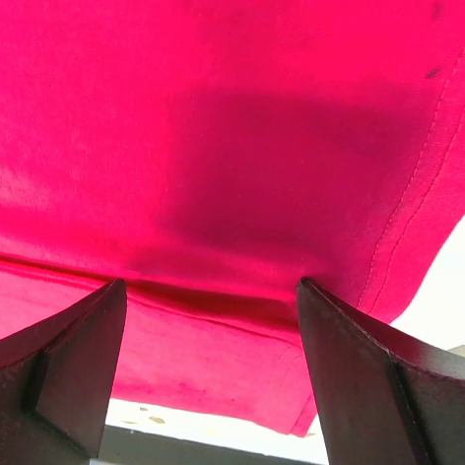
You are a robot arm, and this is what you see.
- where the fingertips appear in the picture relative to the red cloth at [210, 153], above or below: below
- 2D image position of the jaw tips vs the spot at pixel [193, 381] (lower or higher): higher
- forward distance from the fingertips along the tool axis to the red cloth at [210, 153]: 0.7 cm
